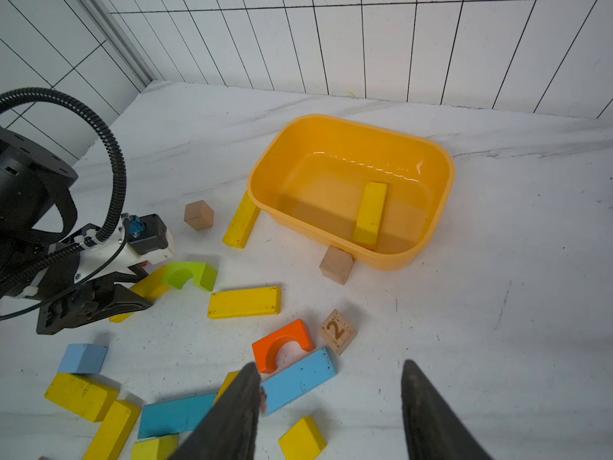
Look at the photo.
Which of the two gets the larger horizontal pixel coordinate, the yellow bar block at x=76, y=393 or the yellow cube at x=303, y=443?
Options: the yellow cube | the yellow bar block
the yellow cube
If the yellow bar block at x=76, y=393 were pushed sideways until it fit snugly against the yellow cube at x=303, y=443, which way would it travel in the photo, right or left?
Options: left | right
right
